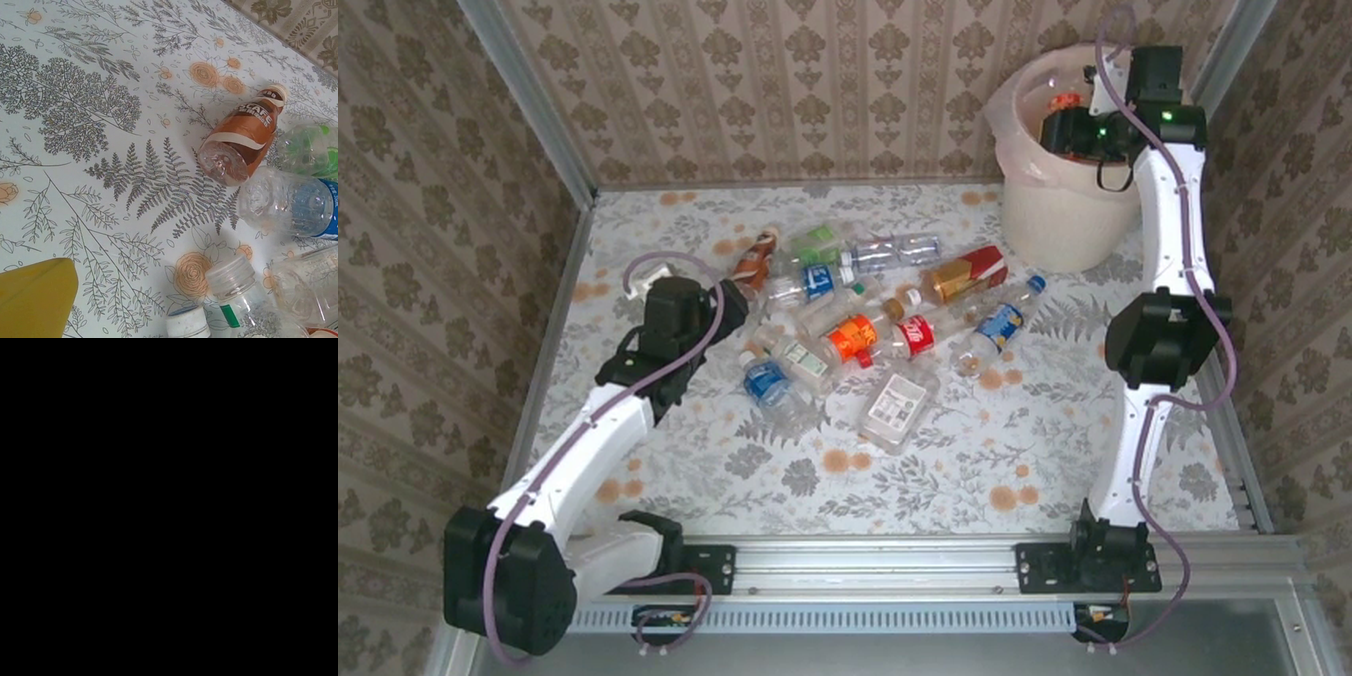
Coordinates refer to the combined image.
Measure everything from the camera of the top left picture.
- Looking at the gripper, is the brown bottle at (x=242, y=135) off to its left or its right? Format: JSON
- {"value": "right"}
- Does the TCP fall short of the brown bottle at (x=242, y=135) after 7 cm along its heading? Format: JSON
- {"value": true}
